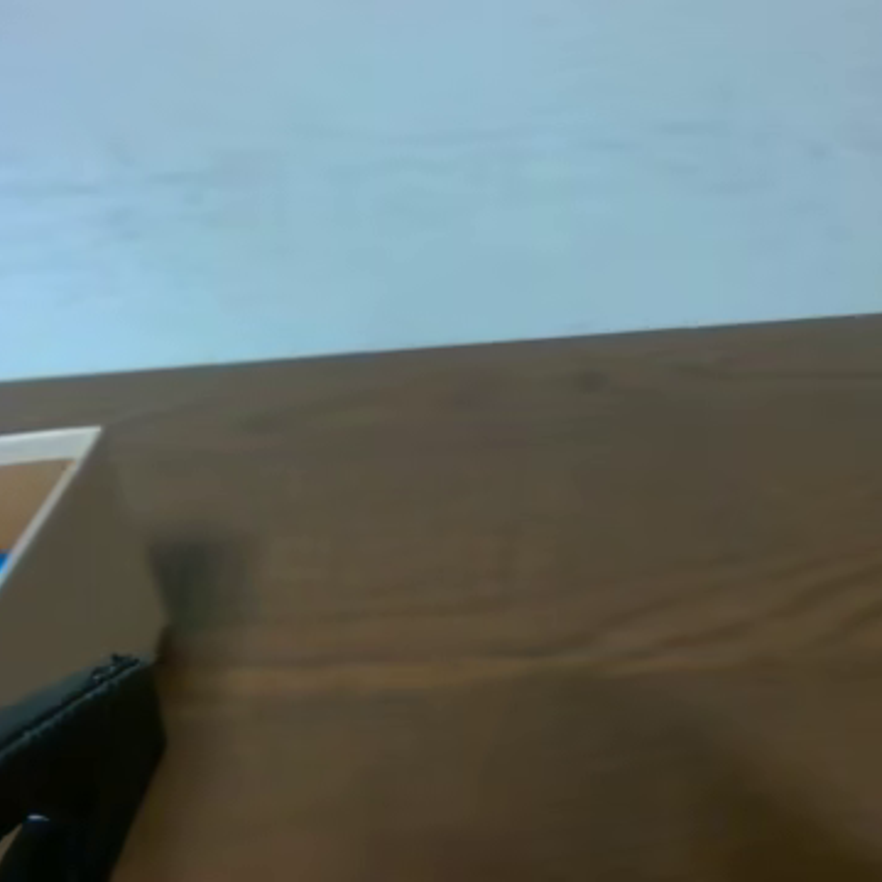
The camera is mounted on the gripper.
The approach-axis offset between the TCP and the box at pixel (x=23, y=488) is 21 centimeters.
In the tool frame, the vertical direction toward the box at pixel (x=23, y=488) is down.
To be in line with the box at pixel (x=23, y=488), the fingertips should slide 20 centimeters left.
